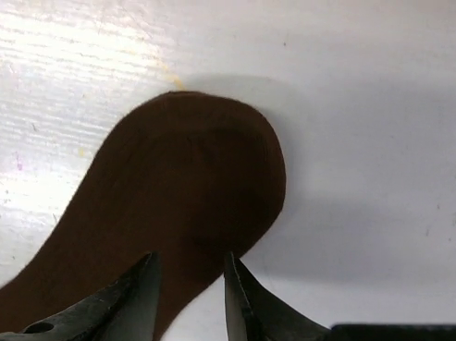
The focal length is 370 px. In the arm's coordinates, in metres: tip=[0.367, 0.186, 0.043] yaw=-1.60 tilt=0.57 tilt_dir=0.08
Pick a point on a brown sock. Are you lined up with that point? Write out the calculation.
Brown sock: at (184, 183)
Spot straight below the gripper: (197, 240)
Gap right in the picture ≈ -0.005 m
Gap up in the picture ≈ 0.028 m
Picture right, in the arm's axes = (cos(yaw), sin(yaw)) = (cos(-1.60), sin(-1.60)) = (-0.029, -1.000)
Picture up, in the arm's axes = (-sin(yaw), cos(yaw)) = (1.000, -0.029)
Move = gap right × picture right + gap up × picture up = -0.005 × (-0.029, -1.000) + 0.028 × (1.000, -0.029) = (0.028, 0.004) m
Goal = tip + move = (0.367, 0.186) + (0.028, 0.004) = (0.395, 0.190) m
Distance to move = √(0.028² + 0.004²) = 0.028 m
Lined up (within 0.02 m)? 0.028 ≥ 0.02, so no
